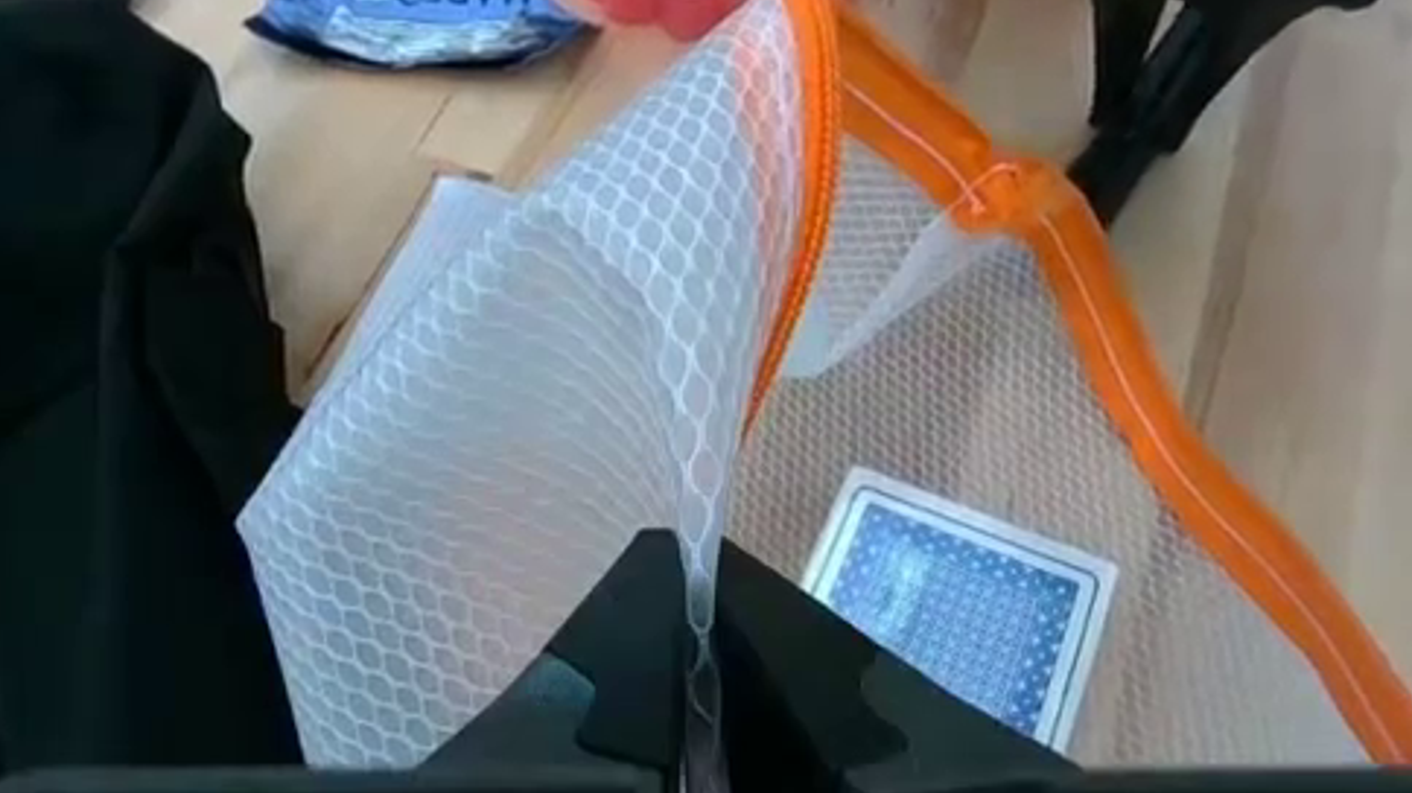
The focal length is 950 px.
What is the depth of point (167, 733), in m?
0.191
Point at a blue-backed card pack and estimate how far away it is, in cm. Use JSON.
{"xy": [964, 602], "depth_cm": 23.7}
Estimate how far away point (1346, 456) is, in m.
0.246
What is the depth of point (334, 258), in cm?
31.6
